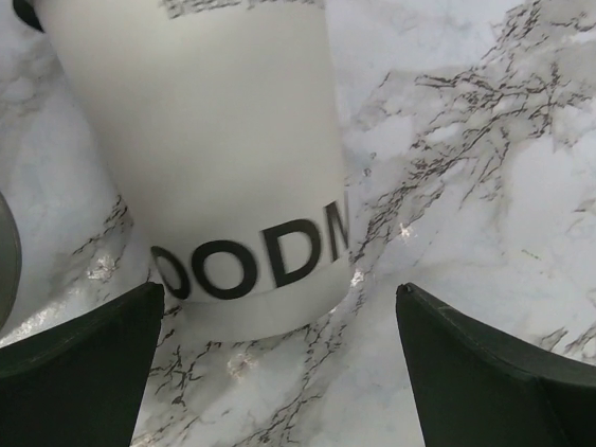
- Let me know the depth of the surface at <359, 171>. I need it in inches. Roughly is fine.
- 7 inches.
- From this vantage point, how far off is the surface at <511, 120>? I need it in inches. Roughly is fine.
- 8 inches.
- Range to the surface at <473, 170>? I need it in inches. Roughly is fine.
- 8 inches.
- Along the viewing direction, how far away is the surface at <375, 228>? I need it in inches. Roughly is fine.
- 8 inches.
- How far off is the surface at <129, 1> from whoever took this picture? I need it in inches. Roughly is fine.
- 4 inches.
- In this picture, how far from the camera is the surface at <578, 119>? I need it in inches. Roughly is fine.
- 8 inches.
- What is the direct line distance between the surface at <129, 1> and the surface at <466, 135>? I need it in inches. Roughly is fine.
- 6 inches.
